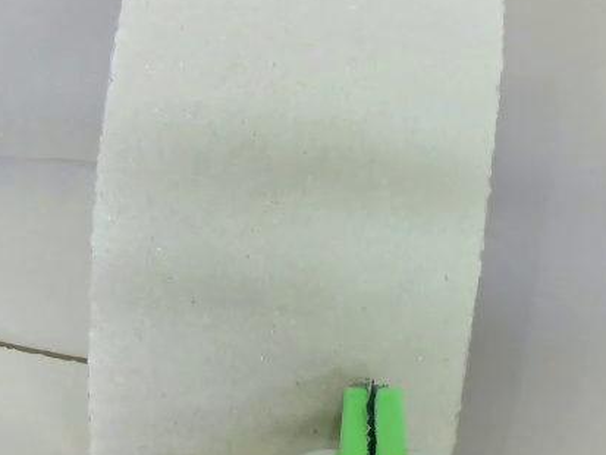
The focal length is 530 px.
i need the depth for the point at (413,49)
[centimeters] A rough figure will do. Answer in JSON.
Answer: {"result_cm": 13}
Let me know whether the point at (292,137) is farther from the camera than 25 centimetres. Answer in JSON.
Answer: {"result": false}
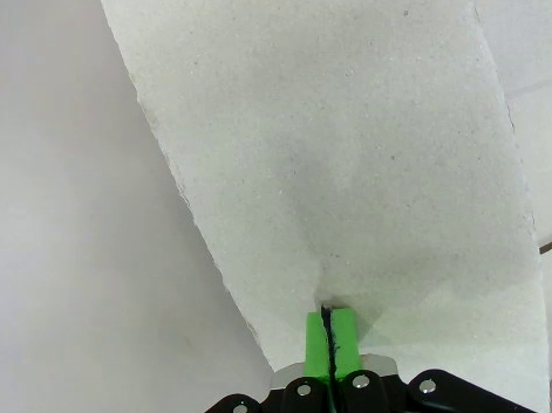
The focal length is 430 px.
i need the depth for the point at (458,239)
[centimeters] A rough figure will do. Answer in JSON.
Answer: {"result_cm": 12}
Let me know whether the point at (450,112) is farther from the camera than 17 centimetres. Answer in JSON.
Answer: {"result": false}
